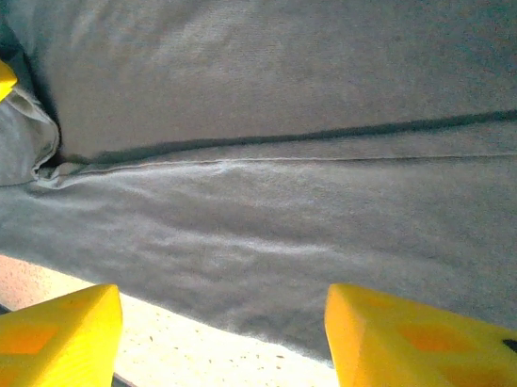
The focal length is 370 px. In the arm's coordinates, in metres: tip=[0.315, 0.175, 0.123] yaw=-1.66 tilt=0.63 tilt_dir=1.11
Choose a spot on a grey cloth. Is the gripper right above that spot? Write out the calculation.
Grey cloth: at (340, 53)
Spot straight below the gripper: (349, 187)
Gap right in the image ≈ -0.008 m
Gap up in the image ≈ 0.065 m
Image right, in the arm's axes = (cos(yaw), sin(yaw)) = (cos(-1.66), sin(-1.66)) = (-0.089, -0.996)
Image up, in the arm's axes = (-sin(yaw), cos(yaw)) = (0.996, -0.089)
Move = gap right * image right + gap up * image up = -0.008 * (-0.089, -0.996) + 0.065 * (0.996, -0.089) = (0.065, 0.002) m
New position = tip + move = (0.315, 0.175) + (0.065, 0.002) = (0.380, 0.177) m
Length of the move = sqrt(0.065^2 + 0.002^2) = 0.065 m
Lined up (within 0.02 m)? 0.065 >= 0.02, so no
